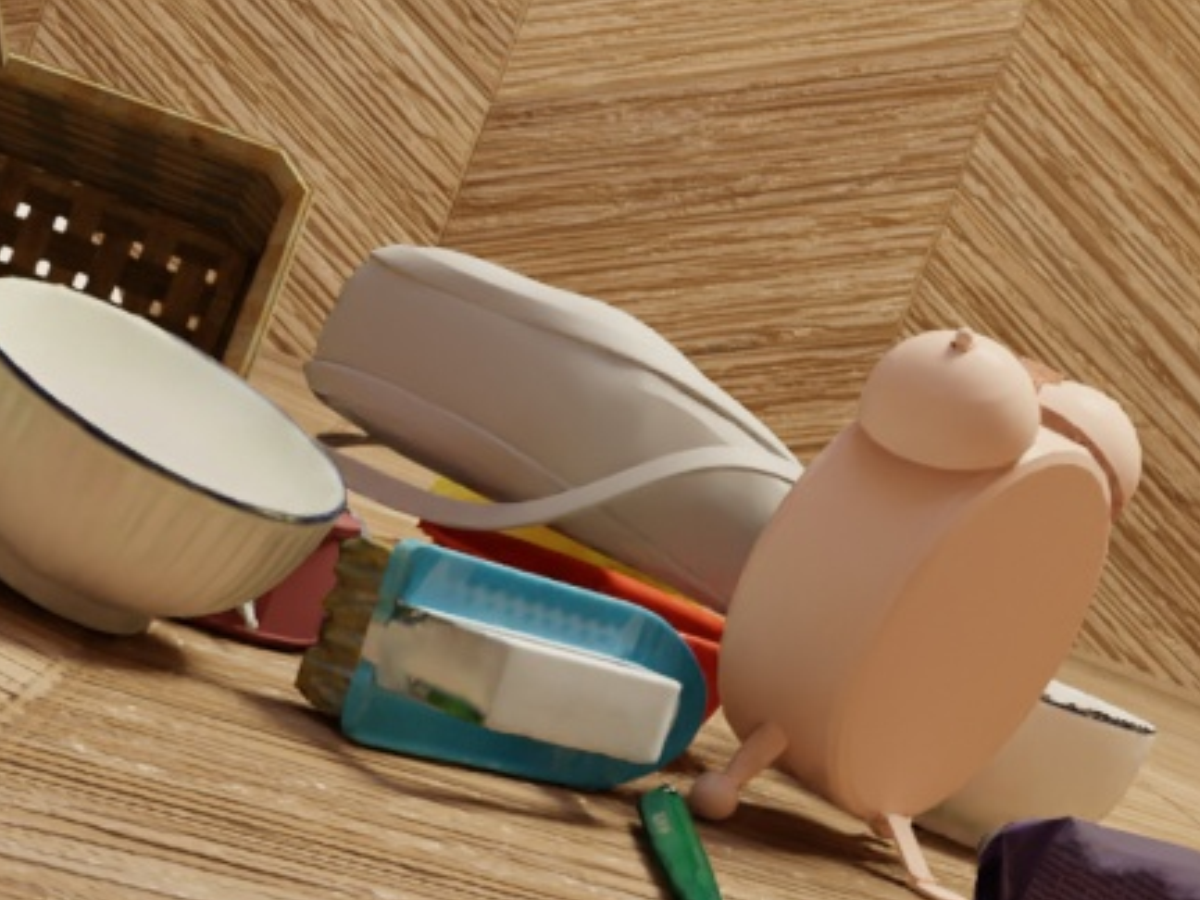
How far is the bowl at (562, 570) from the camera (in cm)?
86.8
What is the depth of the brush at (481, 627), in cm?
70.5
